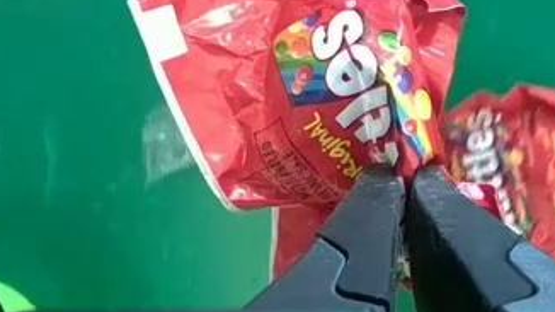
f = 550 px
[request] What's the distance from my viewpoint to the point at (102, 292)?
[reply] That's 25.7 cm.
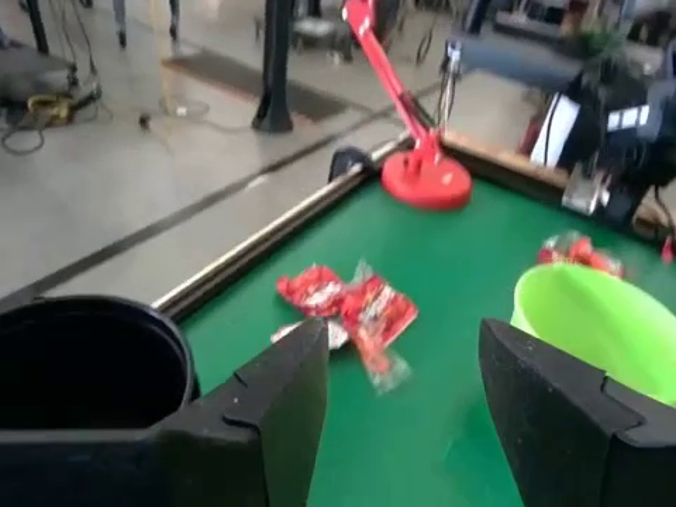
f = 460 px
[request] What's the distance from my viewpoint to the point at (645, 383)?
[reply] That's 36.5 cm.
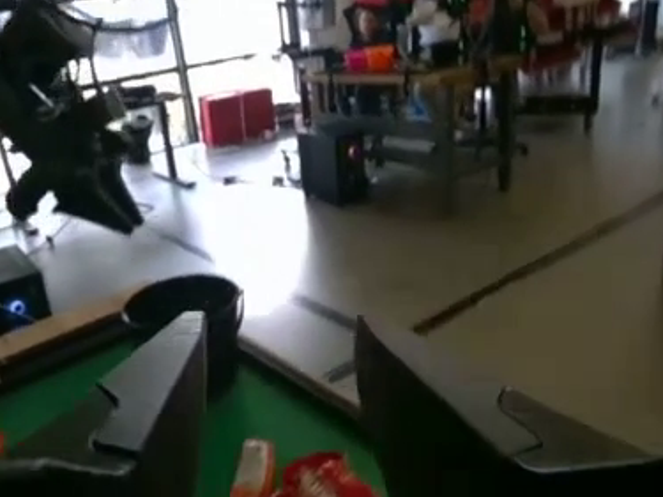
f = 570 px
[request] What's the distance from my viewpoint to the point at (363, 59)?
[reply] That's 383.7 cm.
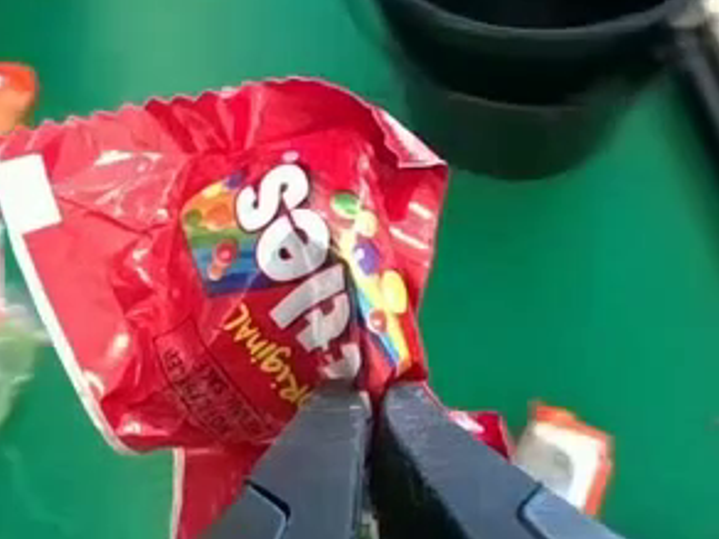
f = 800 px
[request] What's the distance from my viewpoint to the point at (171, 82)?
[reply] That's 41.2 cm.
